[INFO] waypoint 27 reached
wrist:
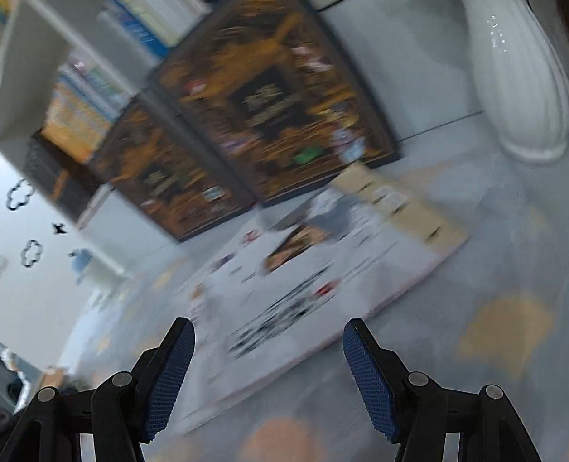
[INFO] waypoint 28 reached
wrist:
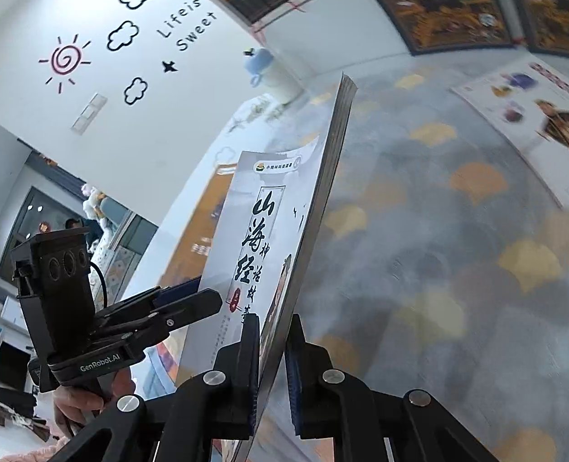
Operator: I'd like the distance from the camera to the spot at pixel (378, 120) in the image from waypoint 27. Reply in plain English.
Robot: The spot at pixel (378, 120) in the image from waypoint 27 lies at roughly 252 mm from the camera.
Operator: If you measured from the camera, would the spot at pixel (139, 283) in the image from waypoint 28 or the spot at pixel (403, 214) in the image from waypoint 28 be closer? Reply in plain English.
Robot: Of the spot at pixel (403, 214) in the image from waypoint 28 and the spot at pixel (139, 283) in the image from waypoint 28, the one nearer the lens is the spot at pixel (403, 214) in the image from waypoint 28.
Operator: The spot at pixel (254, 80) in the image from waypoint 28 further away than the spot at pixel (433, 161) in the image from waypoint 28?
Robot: Yes.
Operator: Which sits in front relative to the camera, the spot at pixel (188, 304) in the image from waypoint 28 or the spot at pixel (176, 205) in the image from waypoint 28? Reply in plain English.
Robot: The spot at pixel (188, 304) in the image from waypoint 28 and the spot at pixel (176, 205) in the image from waypoint 28 differ in depth, and the closer of them is the spot at pixel (188, 304) in the image from waypoint 28.
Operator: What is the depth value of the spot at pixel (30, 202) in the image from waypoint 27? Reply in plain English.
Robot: The distance from the camera to the spot at pixel (30, 202) in the image from waypoint 27 comes out to 1252 mm.
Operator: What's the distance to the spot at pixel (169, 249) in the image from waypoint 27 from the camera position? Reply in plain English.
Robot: The spot at pixel (169, 249) in the image from waypoint 27 is at a depth of 534 mm.
